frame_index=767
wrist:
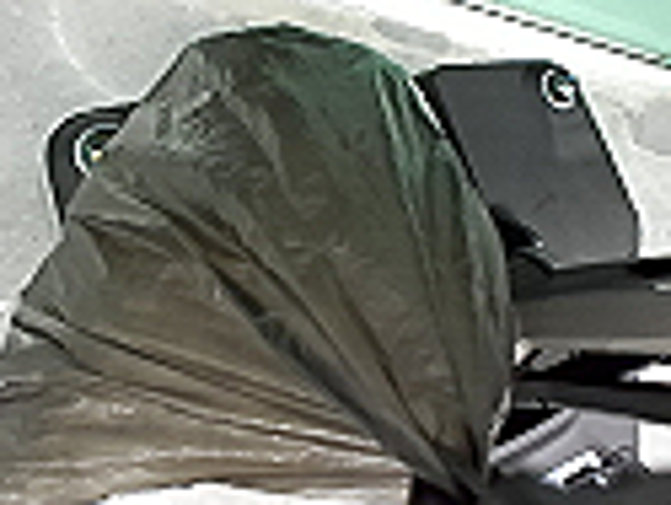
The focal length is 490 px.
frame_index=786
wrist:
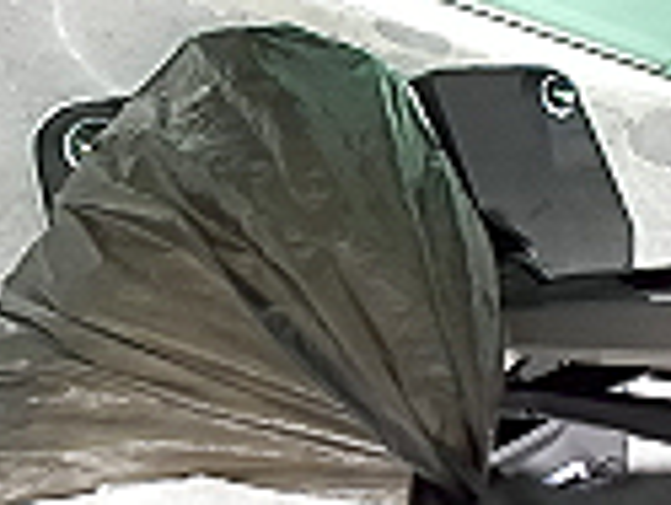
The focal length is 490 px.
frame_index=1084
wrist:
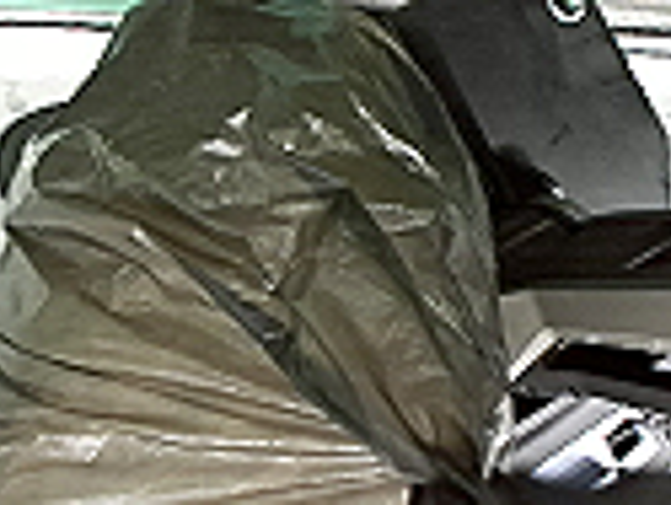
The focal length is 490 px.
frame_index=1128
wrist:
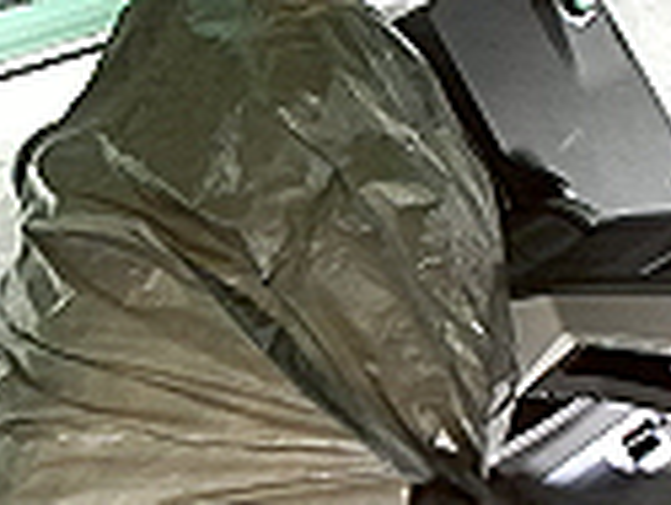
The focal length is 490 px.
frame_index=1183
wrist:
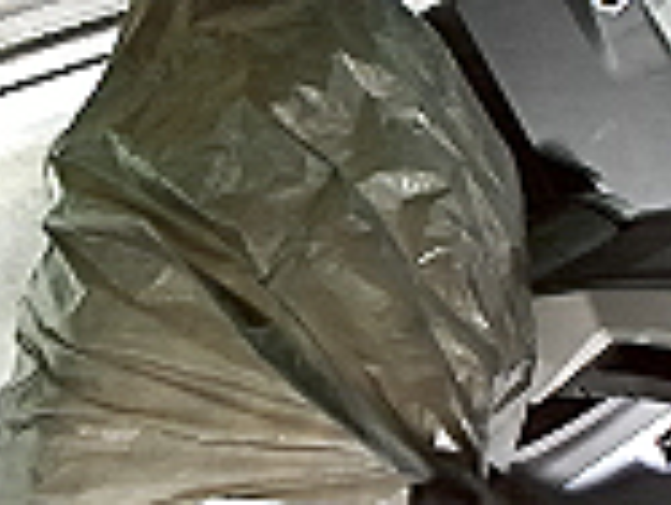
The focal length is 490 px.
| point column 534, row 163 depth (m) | 0.484 |
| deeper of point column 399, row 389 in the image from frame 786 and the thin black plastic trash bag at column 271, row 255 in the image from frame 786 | thin black plastic trash bag at column 271, row 255 in the image from frame 786 |
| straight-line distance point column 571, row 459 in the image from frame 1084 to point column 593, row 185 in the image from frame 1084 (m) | 0.282 |
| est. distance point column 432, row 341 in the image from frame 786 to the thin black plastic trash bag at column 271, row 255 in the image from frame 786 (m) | 0.058 |
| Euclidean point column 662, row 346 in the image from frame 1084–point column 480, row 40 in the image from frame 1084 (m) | 0.415 |
